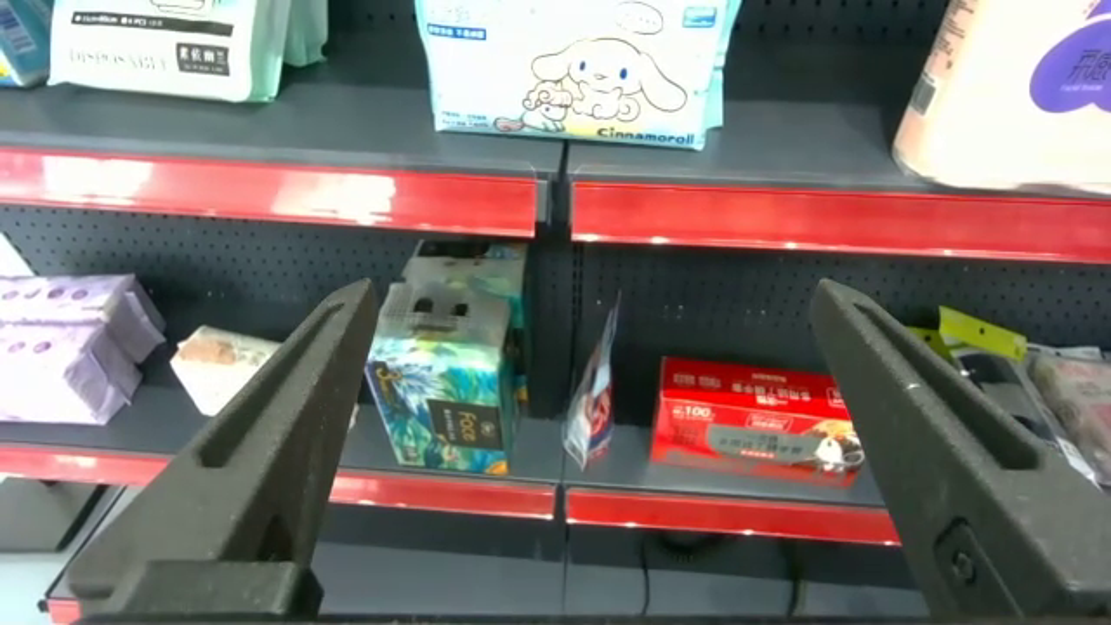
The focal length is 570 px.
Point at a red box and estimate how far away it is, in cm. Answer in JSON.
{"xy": [754, 422], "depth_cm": 62.0}
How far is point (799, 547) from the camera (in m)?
1.004
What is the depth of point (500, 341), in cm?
56.5
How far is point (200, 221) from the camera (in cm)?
79.1
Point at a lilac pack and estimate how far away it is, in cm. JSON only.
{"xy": [66, 372], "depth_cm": 70.4}
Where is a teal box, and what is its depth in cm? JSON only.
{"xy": [438, 361], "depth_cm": 54.5}
